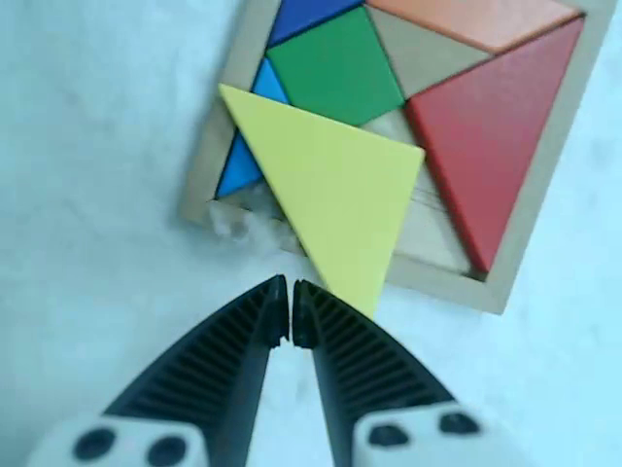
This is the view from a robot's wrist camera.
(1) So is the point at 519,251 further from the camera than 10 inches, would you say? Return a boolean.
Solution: False
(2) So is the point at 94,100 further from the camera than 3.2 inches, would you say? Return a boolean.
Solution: True
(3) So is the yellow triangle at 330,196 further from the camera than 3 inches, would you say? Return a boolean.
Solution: True
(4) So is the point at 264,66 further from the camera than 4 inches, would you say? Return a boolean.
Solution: True
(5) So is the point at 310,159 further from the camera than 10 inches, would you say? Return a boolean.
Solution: False
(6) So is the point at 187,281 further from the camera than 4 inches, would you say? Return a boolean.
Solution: True
